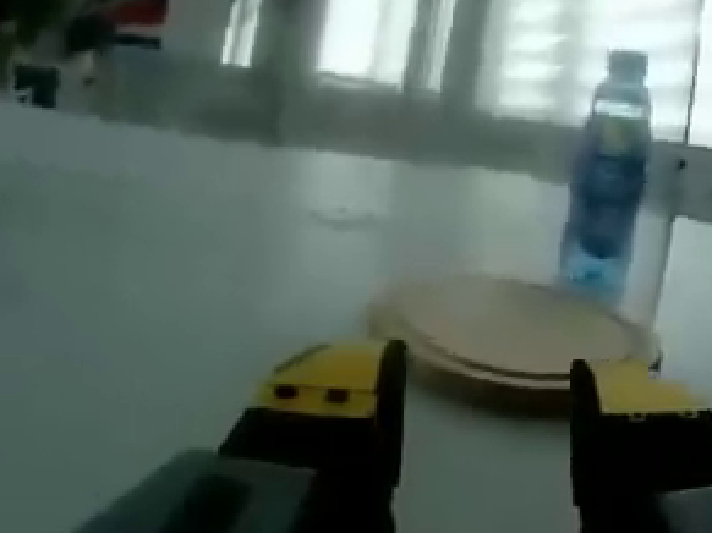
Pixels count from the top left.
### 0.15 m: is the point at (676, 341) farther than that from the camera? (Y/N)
Y

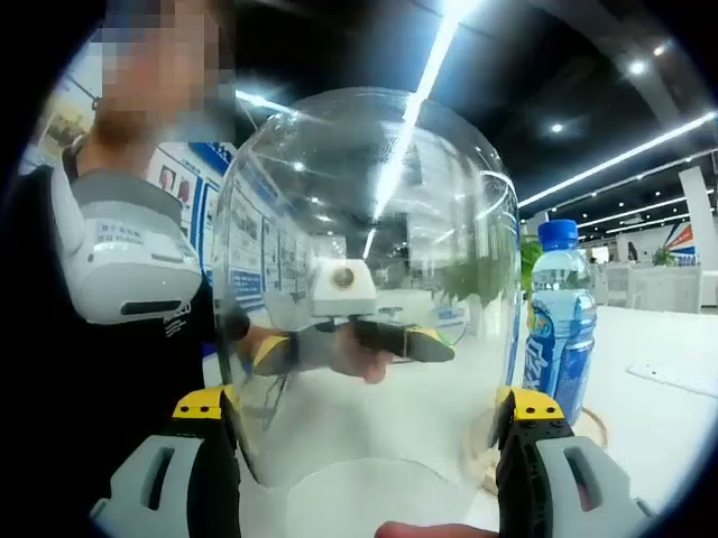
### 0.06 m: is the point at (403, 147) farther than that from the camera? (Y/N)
Y

